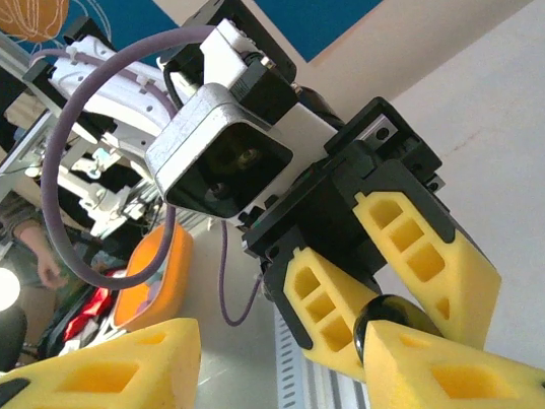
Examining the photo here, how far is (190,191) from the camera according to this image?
141mm

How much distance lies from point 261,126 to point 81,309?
1285 millimetres

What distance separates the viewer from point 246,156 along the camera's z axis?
143 mm

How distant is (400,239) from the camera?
0.468ft

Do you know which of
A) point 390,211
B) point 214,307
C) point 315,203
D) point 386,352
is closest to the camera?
point 386,352

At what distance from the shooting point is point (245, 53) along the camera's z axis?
0.489 ft

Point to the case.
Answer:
[386, 315]

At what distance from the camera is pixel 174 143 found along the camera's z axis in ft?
0.451

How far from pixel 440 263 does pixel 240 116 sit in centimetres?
8.4

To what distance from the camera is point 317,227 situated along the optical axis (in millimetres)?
182

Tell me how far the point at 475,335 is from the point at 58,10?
0.767 meters

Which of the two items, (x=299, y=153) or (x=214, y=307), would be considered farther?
(x=214, y=307)

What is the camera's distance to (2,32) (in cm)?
68.4

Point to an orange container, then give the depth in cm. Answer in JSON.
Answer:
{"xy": [172, 285], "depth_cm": 76.0}

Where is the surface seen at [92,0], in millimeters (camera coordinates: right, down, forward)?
(-296, -336, 642)

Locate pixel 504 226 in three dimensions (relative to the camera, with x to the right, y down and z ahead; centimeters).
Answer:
(24.8, 2.4, 42.0)

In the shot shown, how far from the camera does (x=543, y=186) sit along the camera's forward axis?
0.416m

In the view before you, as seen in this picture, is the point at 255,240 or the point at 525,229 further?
the point at 525,229

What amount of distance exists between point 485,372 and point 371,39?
716 mm
